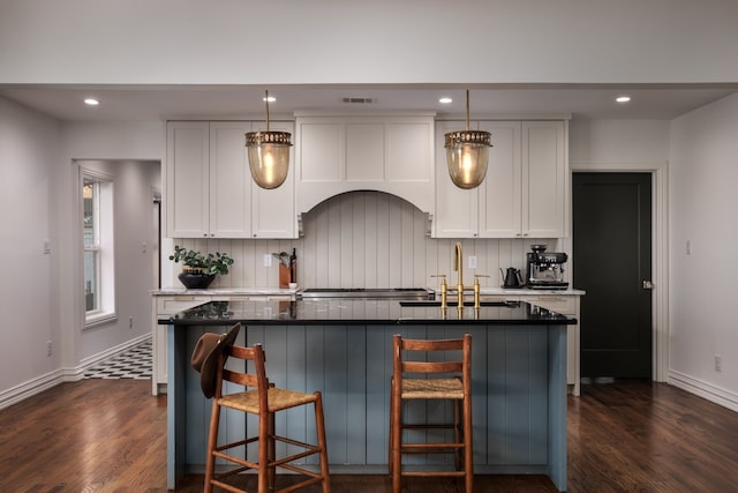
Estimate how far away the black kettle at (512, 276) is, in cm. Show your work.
Endpoints: (501, 277), (522, 277)
Real span: about 18.9 cm
Span in pixels = 522 - 501 = 21 px
Focal length: about 600 px
Depth = focal length * real span / span in pixels = 600 * 18.9 / 21 = 540.0 cm
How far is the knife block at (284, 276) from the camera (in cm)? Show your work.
Endpoints: (284, 264), (284, 289)
Real span: about 23.6 cm
Span in pixels = 289 - 264 = 25 px
Depth = focal length * real span / span in pixels = 600 * 23.6 / 25 = 566.4 cm
